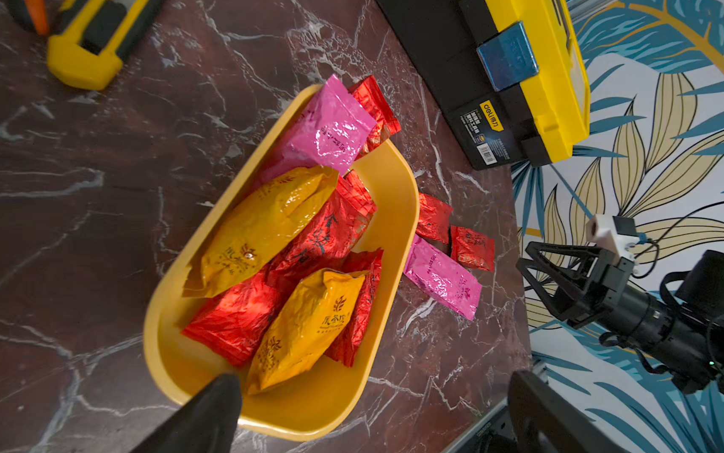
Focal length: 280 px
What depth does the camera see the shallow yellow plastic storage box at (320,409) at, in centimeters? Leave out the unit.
22.1
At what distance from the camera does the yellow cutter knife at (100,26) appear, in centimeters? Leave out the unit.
18.7
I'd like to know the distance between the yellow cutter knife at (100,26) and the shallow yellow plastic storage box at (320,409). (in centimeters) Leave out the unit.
28.7
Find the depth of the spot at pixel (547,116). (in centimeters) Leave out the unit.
39.3
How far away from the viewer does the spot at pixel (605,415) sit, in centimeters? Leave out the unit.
57.1
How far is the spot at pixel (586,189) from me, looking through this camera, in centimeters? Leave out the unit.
59.8
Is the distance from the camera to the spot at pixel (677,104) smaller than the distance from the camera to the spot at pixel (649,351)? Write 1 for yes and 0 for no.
0
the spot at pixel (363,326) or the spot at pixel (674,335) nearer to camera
spot at pixel (363,326)
